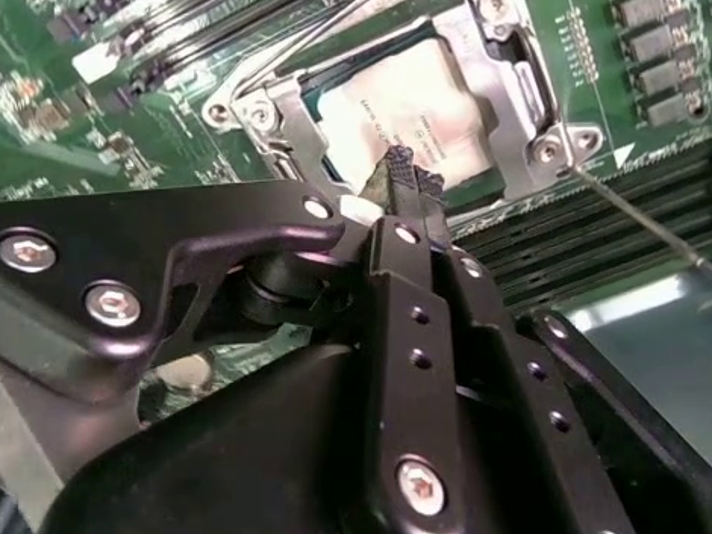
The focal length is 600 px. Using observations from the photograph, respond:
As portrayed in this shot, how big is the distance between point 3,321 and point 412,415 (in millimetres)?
48

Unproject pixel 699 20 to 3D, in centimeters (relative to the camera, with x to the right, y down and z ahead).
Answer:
(9.2, -6.6, 15.7)

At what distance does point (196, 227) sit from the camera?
0.090 meters

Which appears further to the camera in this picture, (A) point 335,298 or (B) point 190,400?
(B) point 190,400

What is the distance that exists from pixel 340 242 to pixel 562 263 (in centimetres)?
11.3

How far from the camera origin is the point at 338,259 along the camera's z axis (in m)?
0.110

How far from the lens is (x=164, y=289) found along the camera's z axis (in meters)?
0.077

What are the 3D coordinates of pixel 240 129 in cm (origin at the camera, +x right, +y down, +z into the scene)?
(-3.4, -4.1, 17.6)

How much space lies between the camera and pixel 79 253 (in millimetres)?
75

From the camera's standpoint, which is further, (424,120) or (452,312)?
(424,120)

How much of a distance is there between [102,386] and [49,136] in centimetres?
13.5

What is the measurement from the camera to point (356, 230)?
122 mm

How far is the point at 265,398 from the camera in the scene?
74 mm

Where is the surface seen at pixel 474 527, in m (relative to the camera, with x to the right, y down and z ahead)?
(0.014, 0.030, 0.071)

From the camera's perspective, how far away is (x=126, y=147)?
0.179 m

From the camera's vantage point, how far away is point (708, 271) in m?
0.196

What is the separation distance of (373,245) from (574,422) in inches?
1.82

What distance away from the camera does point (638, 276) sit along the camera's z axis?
0.206 meters

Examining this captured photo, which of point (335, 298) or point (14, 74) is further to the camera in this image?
point (14, 74)

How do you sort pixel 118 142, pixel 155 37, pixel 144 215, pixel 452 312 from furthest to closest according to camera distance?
pixel 118 142 → pixel 155 37 → pixel 452 312 → pixel 144 215

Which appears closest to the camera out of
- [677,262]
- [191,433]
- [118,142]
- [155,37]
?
[191,433]

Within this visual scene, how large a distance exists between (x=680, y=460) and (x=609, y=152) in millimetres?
111
